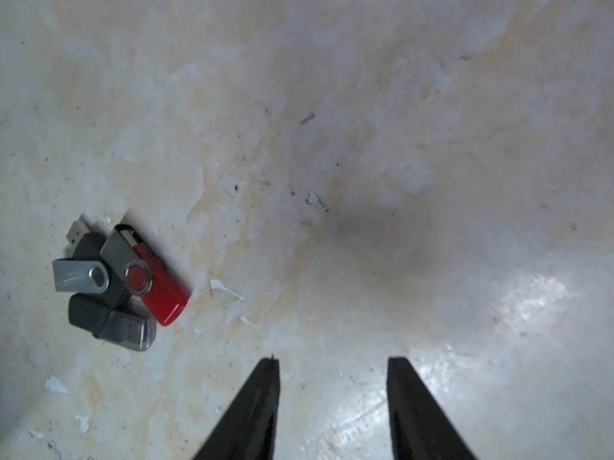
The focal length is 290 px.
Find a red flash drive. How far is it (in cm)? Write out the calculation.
Position in the image: (128, 254)
Endpoints: (109, 235), (179, 314)
Apparent size = √((179 - 109)² + (314 - 235)²) = 106 px
True size ≈ 5.4 cm
Distance from the camera = focal length · true size / apparent size = 290 · 5.4 / 106 = 14.8 cm
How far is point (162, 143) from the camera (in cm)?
15.2
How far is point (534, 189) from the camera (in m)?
0.11
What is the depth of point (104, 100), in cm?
16.0
